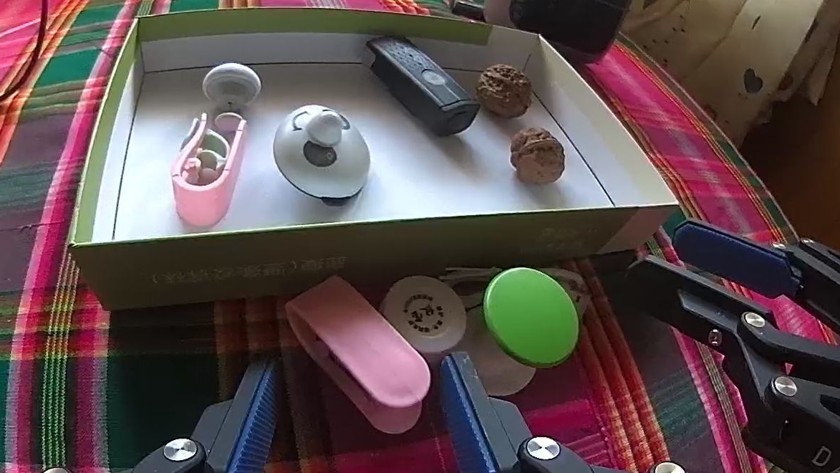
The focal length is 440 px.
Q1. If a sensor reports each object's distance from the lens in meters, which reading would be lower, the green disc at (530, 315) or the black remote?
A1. the green disc

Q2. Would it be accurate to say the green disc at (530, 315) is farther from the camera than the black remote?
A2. no

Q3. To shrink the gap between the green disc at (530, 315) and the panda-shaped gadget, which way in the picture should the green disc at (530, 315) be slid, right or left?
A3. left

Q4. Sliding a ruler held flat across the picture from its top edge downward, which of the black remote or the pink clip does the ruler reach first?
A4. the black remote

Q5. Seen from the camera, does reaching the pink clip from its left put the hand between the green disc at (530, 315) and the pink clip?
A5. no

